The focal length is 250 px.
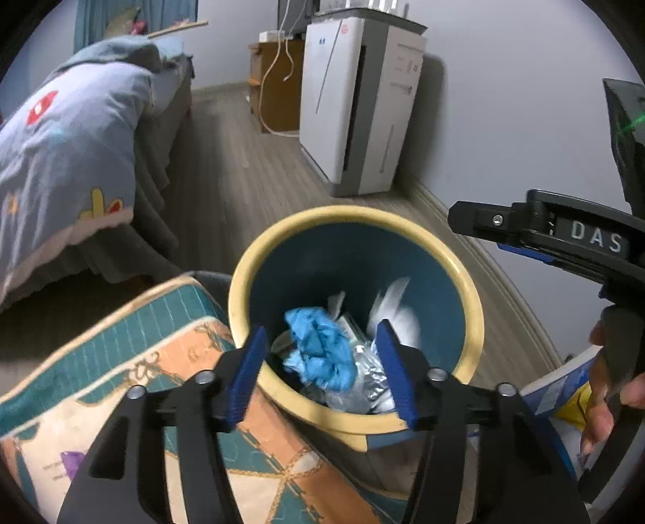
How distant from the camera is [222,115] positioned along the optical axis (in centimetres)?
137.9

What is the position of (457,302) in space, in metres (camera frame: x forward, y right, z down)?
(0.257, 0.157, 0.047)

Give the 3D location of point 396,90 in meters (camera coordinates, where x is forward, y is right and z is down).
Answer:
(0.553, 0.205, -0.481)

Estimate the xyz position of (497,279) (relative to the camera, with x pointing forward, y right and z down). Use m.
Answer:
(0.553, 0.471, 0.045)

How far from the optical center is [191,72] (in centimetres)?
126.6

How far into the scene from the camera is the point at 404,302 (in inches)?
13.85

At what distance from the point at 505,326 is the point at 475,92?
0.626 metres

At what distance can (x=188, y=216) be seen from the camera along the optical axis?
67.8 centimetres

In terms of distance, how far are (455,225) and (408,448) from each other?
423 millimetres

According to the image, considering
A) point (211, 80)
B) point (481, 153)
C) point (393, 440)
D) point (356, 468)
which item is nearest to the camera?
point (393, 440)

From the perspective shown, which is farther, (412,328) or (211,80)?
(211,80)

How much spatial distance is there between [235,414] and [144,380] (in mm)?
196

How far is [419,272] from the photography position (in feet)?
1.040

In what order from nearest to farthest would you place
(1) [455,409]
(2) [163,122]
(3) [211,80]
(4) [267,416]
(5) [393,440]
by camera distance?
1. (1) [455,409]
2. (5) [393,440]
3. (4) [267,416]
4. (2) [163,122]
5. (3) [211,80]

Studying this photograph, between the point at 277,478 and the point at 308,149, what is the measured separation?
95.9cm

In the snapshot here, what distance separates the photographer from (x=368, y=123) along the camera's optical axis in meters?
0.620

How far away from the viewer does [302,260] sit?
0.319m

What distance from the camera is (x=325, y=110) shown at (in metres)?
0.662

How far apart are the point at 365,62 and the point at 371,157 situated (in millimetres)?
306

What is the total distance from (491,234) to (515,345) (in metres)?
0.609

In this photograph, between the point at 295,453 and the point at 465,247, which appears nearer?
the point at 295,453

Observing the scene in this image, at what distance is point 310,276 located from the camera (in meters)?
0.351

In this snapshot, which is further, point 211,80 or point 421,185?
point 211,80
